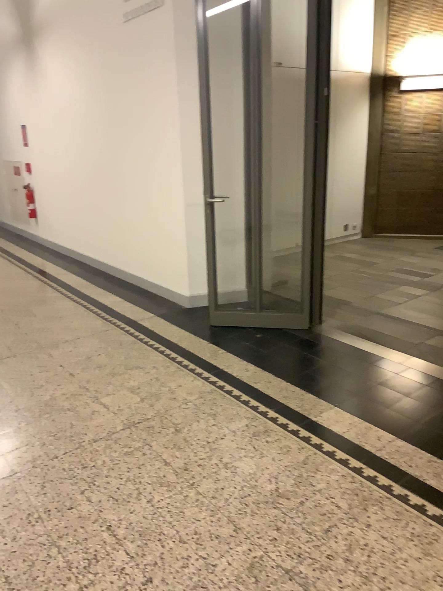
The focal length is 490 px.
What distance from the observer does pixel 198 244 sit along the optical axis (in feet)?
14.4

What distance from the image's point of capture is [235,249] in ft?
14.6

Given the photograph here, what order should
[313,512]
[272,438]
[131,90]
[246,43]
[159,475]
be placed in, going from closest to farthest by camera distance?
[313,512], [159,475], [272,438], [246,43], [131,90]

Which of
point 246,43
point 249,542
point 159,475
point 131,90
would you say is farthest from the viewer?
point 131,90

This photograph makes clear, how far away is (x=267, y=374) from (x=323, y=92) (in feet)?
6.53

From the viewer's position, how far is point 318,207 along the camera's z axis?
12.2 ft

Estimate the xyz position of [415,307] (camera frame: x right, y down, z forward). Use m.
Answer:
(1.71, 0.16, 4.32)

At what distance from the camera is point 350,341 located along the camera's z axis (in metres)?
3.68

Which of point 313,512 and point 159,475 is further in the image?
point 159,475

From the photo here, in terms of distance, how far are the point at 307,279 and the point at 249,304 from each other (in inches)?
21.7

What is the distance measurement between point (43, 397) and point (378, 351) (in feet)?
7.44

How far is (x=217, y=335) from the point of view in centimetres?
388

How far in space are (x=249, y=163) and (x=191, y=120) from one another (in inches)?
26.6

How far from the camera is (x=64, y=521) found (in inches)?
79.4

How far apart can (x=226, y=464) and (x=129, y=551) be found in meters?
0.63

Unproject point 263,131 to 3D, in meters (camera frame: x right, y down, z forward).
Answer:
(0.31, -1.13, 3.55)

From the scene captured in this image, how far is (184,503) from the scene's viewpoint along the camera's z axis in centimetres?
209

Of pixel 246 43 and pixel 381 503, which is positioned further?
pixel 246 43

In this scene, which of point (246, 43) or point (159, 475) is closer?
point (159, 475)

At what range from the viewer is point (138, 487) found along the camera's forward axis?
2199 mm

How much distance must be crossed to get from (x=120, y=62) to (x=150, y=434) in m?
3.62

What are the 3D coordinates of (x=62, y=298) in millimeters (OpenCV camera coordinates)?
(-1573, 88, 4898)

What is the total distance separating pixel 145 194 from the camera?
4742mm
